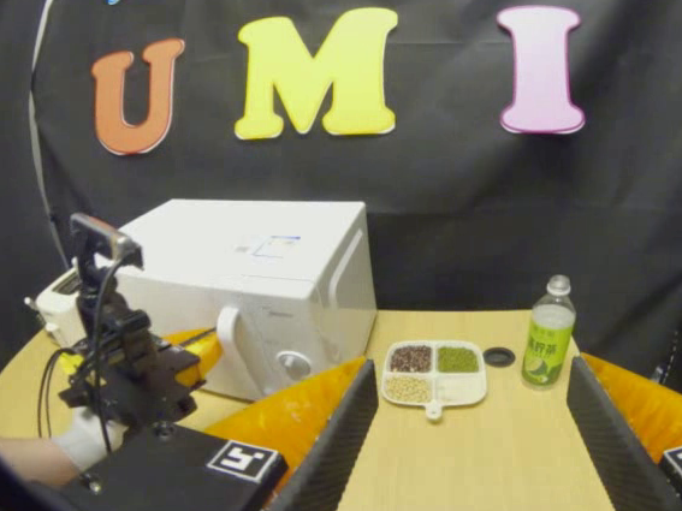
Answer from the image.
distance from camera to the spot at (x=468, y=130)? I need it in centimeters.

67.0 centimeters

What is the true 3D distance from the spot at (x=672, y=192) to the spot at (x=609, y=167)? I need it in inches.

6.6 inches

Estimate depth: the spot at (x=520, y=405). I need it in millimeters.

468 millimeters

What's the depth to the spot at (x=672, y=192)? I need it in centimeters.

56.5 centimeters

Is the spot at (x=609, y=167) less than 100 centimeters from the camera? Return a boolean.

true

